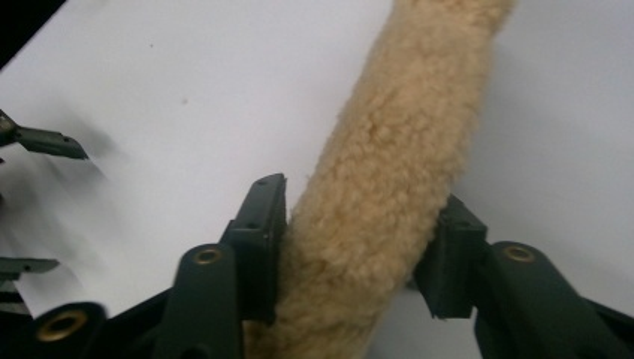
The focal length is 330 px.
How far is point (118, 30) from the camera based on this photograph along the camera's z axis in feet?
1.008

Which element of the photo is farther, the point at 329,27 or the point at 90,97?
the point at 90,97

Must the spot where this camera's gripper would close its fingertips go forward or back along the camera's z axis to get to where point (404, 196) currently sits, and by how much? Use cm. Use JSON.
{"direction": "back", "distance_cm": 3.1}

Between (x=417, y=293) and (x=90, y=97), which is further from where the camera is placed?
(x=90, y=97)

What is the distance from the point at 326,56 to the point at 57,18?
306 millimetres

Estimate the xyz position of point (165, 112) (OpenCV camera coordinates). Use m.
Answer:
(-0.122, -0.053, 0.261)

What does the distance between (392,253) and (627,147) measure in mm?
172

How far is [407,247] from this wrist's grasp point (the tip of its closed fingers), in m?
0.036

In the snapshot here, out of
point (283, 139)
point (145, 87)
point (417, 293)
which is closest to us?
point (417, 293)

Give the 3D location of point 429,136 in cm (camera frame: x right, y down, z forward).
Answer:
(3.0, -1.1, 8.5)

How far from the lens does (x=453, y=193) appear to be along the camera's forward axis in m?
0.186

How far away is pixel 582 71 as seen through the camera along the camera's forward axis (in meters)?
0.185

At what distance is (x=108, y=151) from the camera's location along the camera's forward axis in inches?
10.46

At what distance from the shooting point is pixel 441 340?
0.166m

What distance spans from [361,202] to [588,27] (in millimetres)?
208

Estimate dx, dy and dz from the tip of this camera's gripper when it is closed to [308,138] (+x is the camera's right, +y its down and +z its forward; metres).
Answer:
(-0.014, -0.034, 0.108)

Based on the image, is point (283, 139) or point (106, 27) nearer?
point (283, 139)

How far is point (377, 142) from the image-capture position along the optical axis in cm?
8.6

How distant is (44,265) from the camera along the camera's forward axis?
0.695ft

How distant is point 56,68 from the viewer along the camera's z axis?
31.5 cm

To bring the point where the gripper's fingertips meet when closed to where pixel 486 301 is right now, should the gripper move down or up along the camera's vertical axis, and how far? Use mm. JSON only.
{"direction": "down", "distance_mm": 18}

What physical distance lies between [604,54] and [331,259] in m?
0.212

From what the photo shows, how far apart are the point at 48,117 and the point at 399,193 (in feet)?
1.147

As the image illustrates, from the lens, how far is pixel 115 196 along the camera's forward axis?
25.0 cm

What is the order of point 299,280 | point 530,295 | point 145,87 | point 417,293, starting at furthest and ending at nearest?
point 145,87 → point 417,293 → point 299,280 → point 530,295

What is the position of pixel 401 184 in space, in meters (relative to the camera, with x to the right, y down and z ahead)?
(0.021, 0.001, 0.082)

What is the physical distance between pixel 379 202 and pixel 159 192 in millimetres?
206
